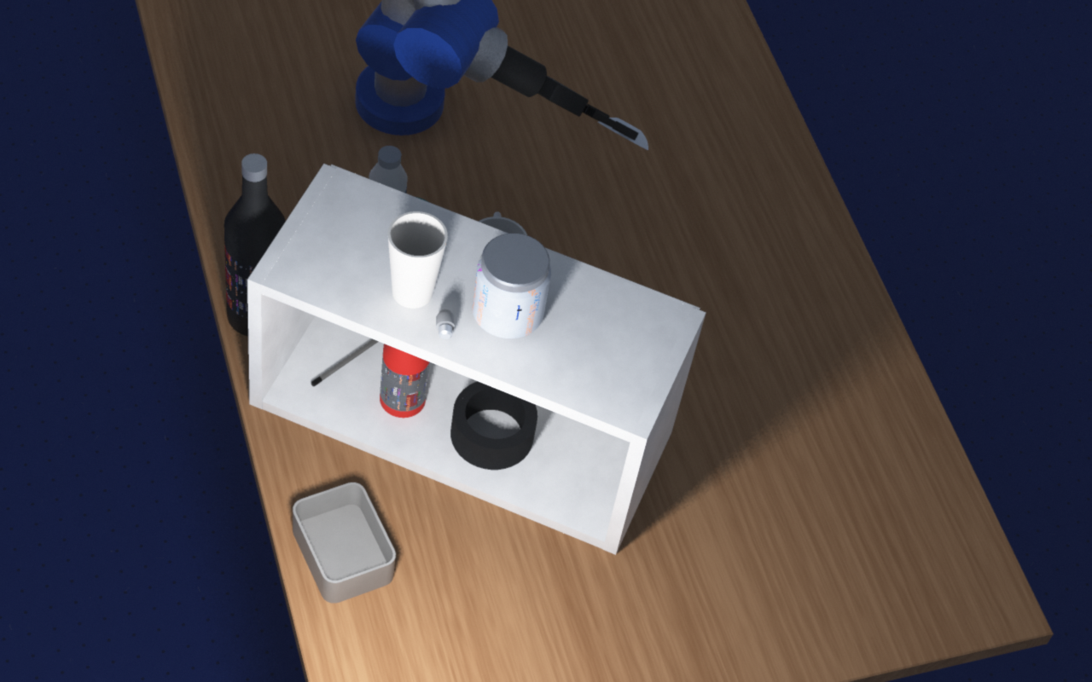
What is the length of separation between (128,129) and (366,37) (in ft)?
4.340

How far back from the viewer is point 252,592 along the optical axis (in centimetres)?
336.6

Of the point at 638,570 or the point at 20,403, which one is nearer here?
the point at 638,570

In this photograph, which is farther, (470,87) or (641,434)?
(470,87)

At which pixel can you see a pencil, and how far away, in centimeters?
(343,362), 258.9 centimeters

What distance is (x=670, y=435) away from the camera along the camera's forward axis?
8.543 feet

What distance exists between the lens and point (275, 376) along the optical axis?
8.420 feet

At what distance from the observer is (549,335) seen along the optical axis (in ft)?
7.735

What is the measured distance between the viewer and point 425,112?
2845mm

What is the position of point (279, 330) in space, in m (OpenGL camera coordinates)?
(-0.330, 0.013, -2.501)

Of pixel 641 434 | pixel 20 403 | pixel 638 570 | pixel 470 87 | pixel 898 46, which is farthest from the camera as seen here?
pixel 898 46

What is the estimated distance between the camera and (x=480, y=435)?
2.497 meters

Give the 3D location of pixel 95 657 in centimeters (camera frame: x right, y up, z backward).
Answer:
(-73.0, -51.3, -326.6)

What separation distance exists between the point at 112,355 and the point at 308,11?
3.014 ft

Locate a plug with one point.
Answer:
[445, 323]

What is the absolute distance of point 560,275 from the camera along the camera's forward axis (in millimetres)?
2412

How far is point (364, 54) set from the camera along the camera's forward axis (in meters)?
2.768

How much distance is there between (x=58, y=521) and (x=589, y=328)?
4.569 ft

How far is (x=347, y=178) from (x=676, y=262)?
20.99 inches
